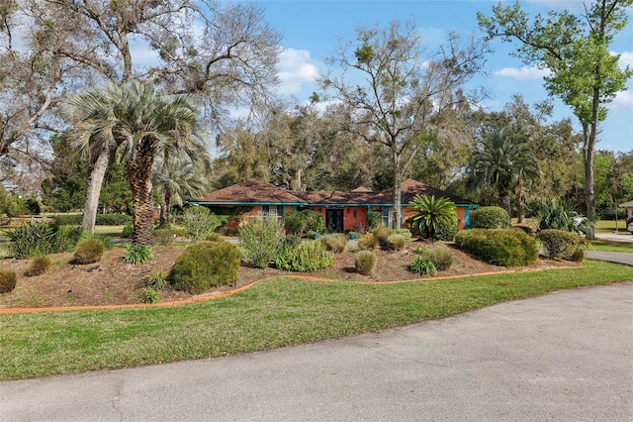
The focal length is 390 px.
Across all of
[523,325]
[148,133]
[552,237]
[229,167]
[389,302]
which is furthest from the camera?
[229,167]

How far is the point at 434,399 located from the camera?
365 cm

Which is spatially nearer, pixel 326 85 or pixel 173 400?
pixel 173 400

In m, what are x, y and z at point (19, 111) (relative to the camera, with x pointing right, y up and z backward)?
(-15.25, 5.10, -20.23)

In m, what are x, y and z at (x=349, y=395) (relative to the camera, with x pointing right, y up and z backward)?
(0.32, -1.75, -3.75)

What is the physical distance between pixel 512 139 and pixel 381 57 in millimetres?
14483

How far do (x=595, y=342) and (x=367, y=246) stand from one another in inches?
315

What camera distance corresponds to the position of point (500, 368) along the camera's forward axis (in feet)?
14.5

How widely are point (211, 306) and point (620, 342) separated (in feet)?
21.9

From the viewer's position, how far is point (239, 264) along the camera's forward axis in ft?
33.9

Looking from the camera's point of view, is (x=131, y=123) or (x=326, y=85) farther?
(x=326, y=85)

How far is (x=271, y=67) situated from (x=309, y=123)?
20186mm

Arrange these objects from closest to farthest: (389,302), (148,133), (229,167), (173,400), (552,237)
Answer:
(173,400)
(389,302)
(148,133)
(552,237)
(229,167)

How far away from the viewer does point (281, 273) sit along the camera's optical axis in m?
10.8

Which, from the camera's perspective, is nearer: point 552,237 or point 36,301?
point 36,301

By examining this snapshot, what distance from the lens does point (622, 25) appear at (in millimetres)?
25406

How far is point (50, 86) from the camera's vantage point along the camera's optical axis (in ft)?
65.3

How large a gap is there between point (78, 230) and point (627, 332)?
15.2 meters

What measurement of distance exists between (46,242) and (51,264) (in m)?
2.13

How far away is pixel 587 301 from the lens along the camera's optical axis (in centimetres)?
823

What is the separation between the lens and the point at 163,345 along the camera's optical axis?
5273mm

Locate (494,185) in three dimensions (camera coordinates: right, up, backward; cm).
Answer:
(1456, 207, -3234)

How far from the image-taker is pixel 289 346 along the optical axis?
533 cm
